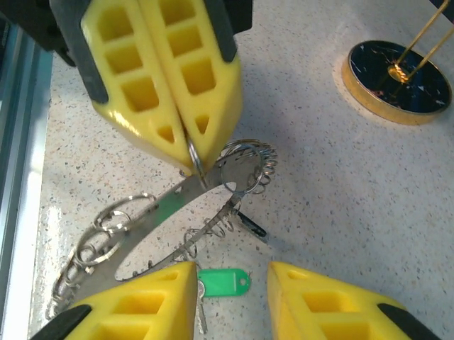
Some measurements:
**Which vertical image direction should the gripper follow to line up with the green-headed key at <225, 281>?**
down

**Is the black key at <253, 224> more than 3 in distant from the gripper fingertips along a straight line?**
yes

